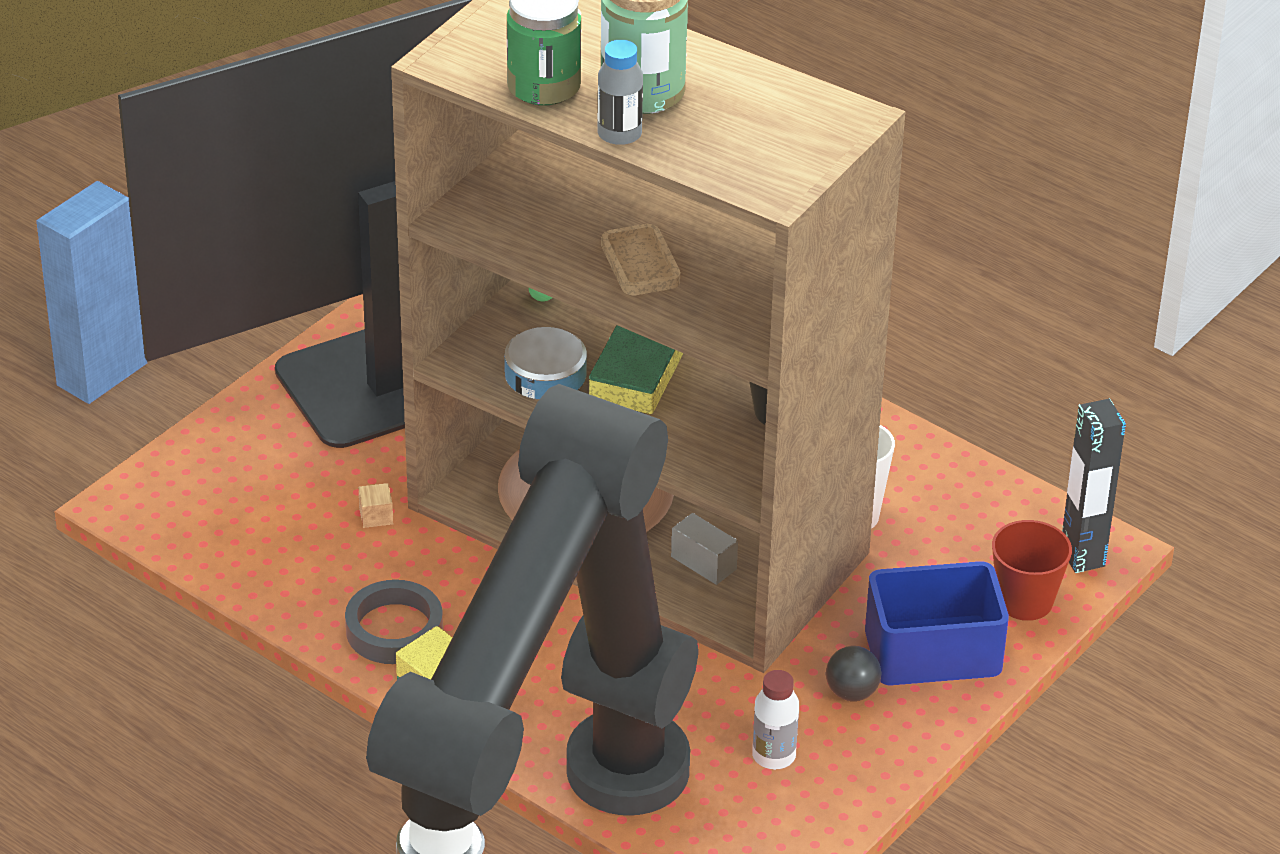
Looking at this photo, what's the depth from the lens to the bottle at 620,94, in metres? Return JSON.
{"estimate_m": 3.25}
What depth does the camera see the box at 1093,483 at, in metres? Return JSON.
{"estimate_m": 3.62}
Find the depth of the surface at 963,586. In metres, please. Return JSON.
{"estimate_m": 3.62}
